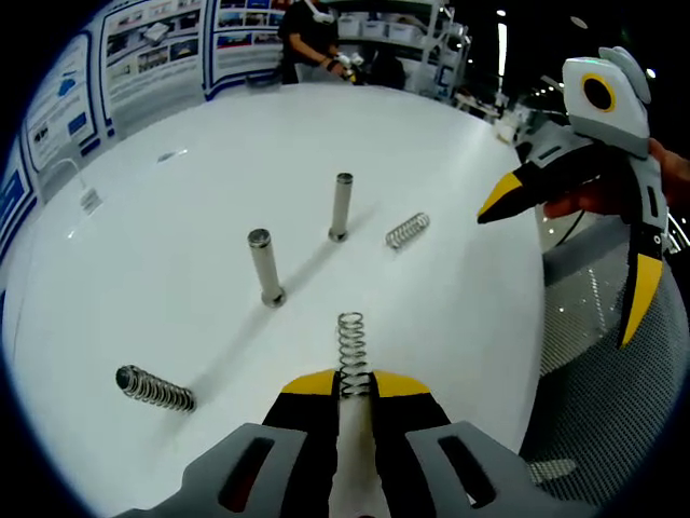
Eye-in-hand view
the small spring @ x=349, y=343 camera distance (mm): 137
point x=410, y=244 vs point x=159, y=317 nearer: point x=159, y=317
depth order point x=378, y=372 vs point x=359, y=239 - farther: point x=359, y=239
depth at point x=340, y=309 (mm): 152
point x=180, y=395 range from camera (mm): 84
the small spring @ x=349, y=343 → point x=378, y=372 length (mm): 37
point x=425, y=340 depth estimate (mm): 144
